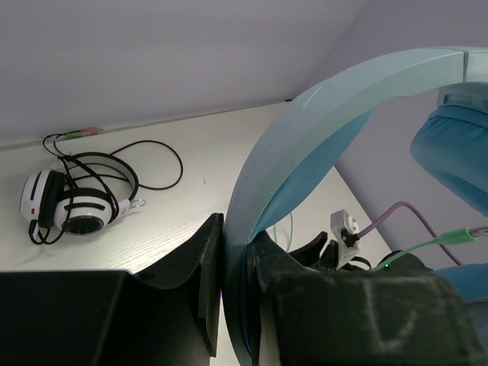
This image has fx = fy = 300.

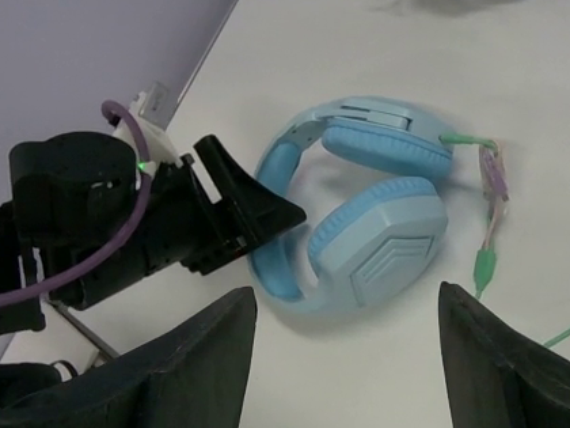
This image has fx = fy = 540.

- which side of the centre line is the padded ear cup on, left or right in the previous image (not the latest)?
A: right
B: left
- B: left
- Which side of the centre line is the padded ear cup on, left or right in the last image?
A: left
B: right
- B: right
